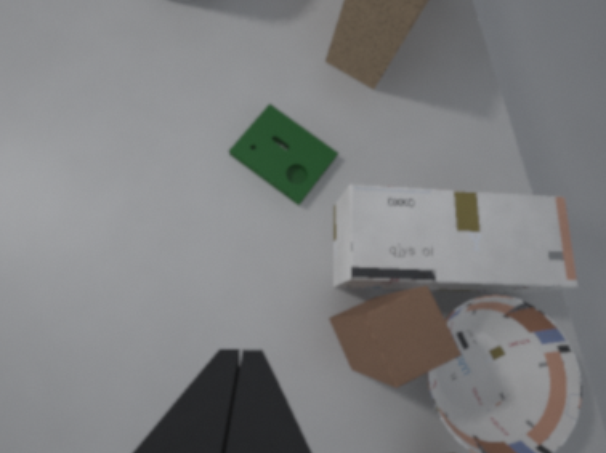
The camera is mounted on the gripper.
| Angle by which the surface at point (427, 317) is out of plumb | 90 degrees |
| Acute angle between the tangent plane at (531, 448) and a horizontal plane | 68 degrees |
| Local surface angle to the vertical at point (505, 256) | 90 degrees |
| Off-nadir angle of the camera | 16 degrees |
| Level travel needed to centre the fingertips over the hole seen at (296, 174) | 13 cm |
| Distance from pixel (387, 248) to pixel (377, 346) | 7 cm |
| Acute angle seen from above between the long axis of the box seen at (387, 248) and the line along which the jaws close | 0 degrees |
